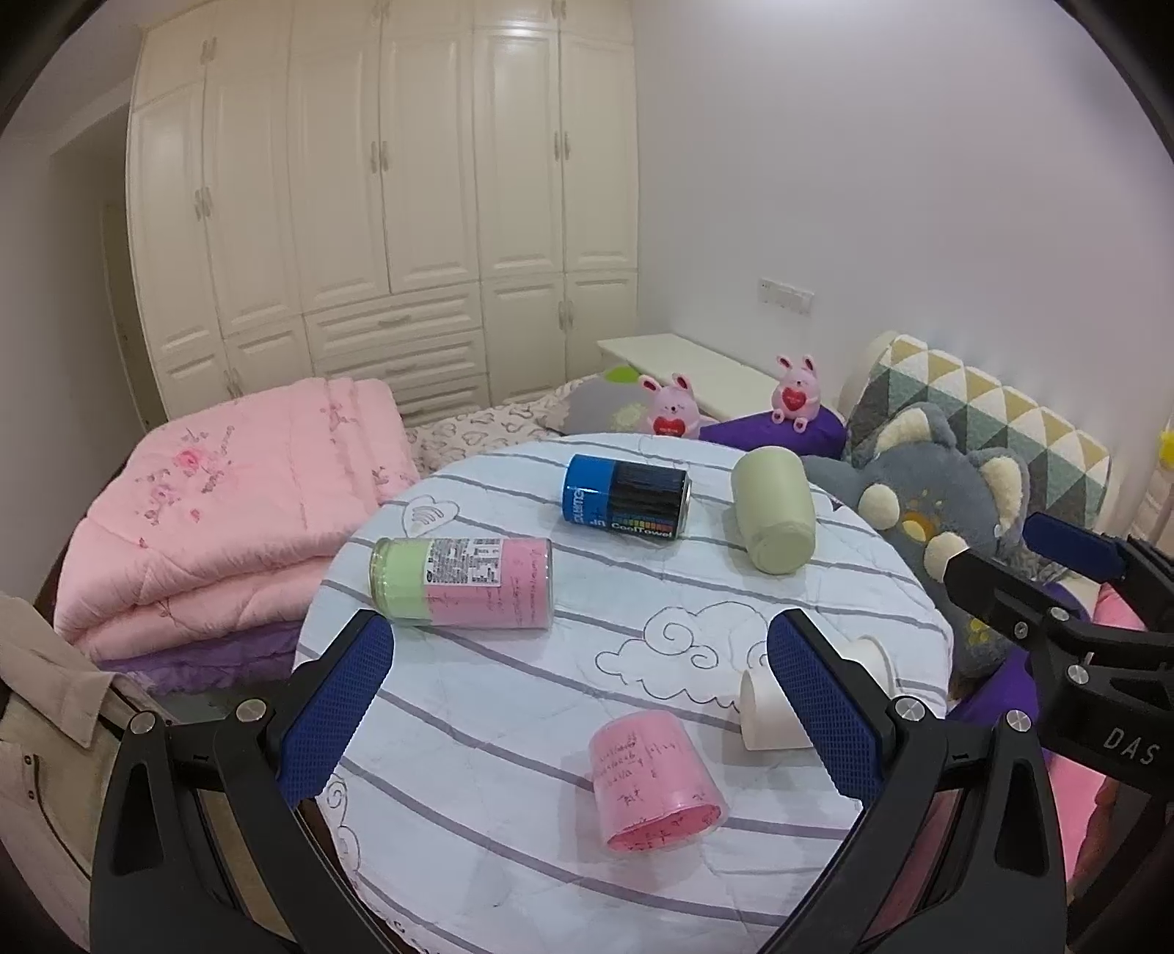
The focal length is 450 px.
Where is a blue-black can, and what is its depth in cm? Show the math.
Pixel: (609, 494)
Edges: (564, 487), (687, 507)
Span in pixels = √((687 - 564)² + (507 - 487)²) = 125 px
True span ≈ 10.9 cm
Depth = focal length × true span / span in pixels = 450 × 10.9 / 125 = 39.2 cm
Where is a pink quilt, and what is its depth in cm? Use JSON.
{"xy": [221, 525], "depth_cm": 65.7}
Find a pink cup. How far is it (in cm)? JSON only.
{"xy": [658, 796], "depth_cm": 16.3}
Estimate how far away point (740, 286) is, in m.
1.483
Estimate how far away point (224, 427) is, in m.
1.007
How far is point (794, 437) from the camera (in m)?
0.890
